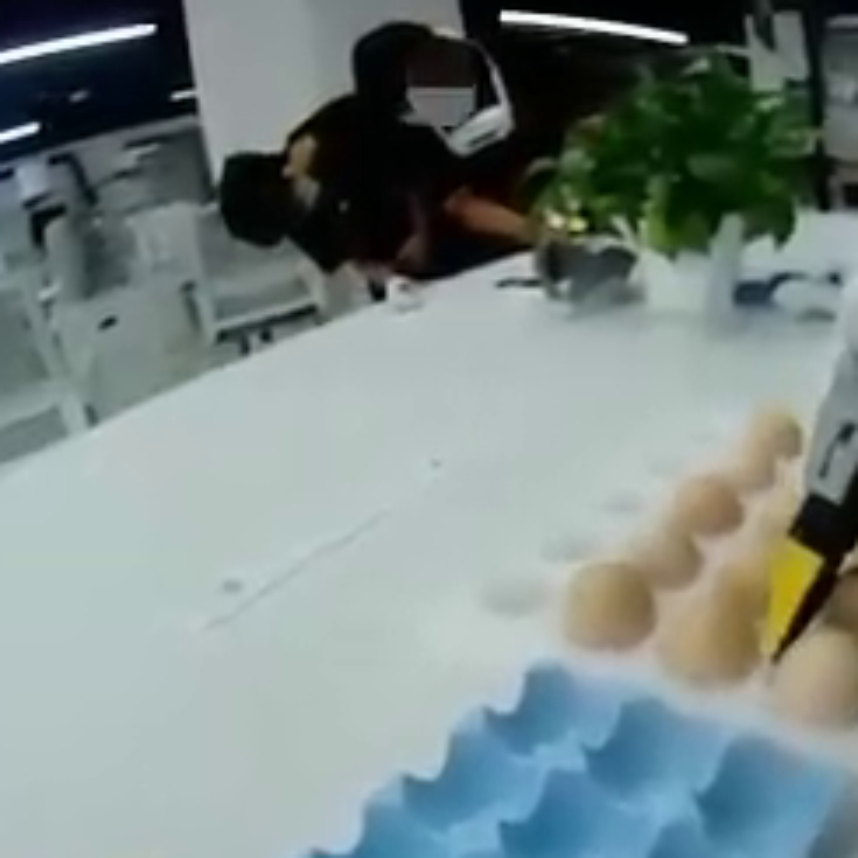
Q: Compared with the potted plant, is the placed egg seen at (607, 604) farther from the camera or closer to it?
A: Closer
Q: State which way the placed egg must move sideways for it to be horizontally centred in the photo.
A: Left
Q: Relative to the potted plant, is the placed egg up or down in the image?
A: Down
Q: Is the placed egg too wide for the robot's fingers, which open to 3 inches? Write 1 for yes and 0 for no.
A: 0
